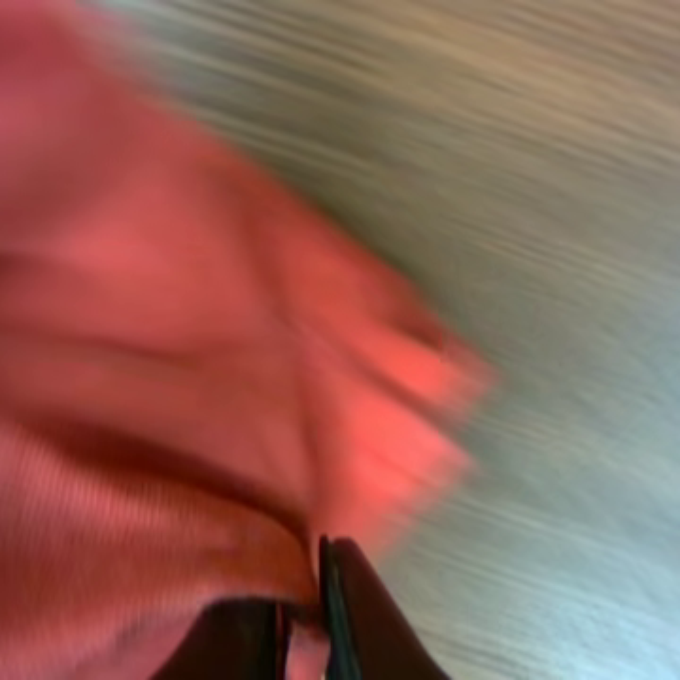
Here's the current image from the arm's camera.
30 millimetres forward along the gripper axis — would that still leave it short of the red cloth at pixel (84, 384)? Yes
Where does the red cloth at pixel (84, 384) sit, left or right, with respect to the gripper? Left
